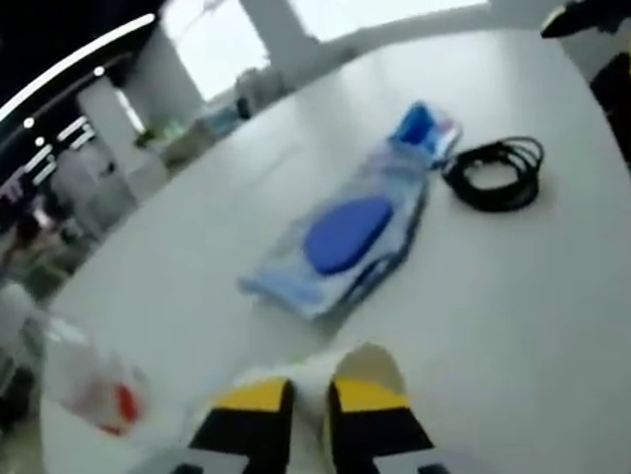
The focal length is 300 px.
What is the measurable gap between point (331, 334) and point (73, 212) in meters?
2.57

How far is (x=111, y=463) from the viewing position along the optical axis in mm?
177

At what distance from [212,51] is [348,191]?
4.17 meters

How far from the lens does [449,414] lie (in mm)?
137

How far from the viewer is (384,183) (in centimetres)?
33.0

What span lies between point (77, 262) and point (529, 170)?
2404mm

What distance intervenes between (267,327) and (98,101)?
235.80 inches

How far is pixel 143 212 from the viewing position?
0.84m

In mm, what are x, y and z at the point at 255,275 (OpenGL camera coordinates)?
(-57, -37, -280)

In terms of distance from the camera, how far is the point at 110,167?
450.2cm

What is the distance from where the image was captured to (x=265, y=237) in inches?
14.69

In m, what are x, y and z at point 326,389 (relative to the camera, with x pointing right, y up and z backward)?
(0.004, -0.058, -0.104)

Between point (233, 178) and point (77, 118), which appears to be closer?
point (233, 178)

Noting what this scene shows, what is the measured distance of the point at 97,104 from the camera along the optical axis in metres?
3.97

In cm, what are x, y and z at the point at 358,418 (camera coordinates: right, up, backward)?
(1.4, -5.7, -8.1)

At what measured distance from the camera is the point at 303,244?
29.8cm

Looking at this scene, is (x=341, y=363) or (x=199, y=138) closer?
(x=341, y=363)

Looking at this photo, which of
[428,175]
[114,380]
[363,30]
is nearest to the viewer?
[114,380]

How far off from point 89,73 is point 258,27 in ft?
11.08

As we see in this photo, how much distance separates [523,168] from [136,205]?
2.43m

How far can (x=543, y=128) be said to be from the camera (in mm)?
307

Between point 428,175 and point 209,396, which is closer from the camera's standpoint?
point 209,396

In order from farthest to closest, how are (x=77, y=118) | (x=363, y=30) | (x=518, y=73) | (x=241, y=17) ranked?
1. (x=77, y=118)
2. (x=241, y=17)
3. (x=363, y=30)
4. (x=518, y=73)
